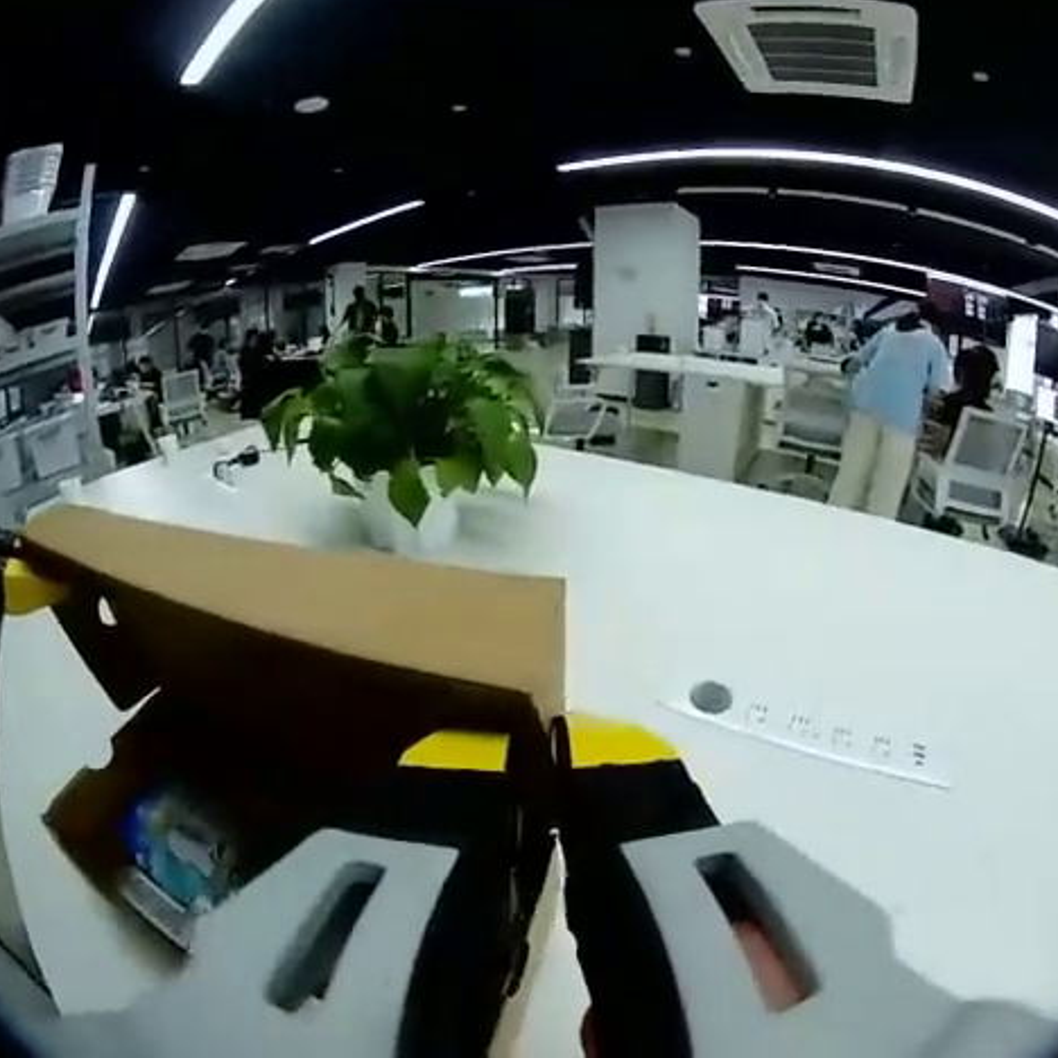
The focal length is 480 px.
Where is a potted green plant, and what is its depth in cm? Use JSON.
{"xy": [405, 426], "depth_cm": 51.8}
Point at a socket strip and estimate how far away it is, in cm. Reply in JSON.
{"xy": [898, 753], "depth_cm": 27.7}
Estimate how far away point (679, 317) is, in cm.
491.5
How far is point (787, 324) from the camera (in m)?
4.984
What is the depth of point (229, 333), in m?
4.739
